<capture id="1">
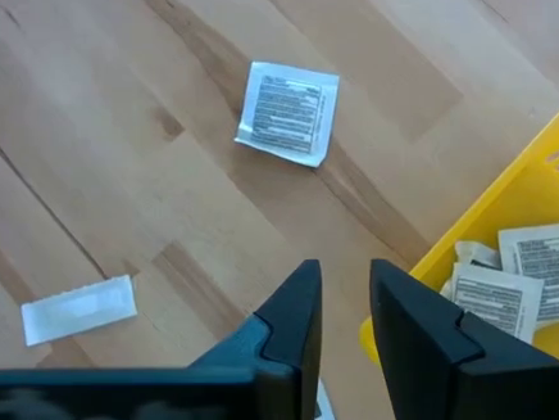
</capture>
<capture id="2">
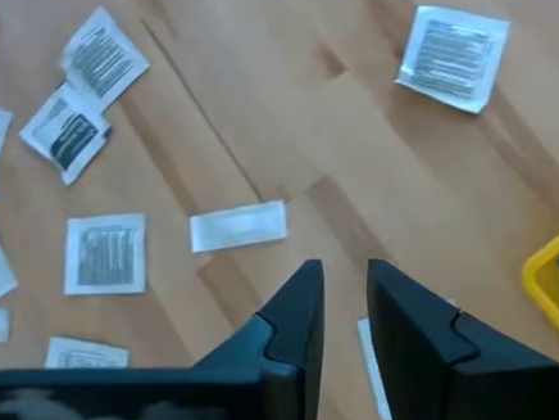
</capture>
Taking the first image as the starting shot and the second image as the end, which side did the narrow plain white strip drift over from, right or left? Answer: left
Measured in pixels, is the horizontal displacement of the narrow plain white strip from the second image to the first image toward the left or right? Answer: left
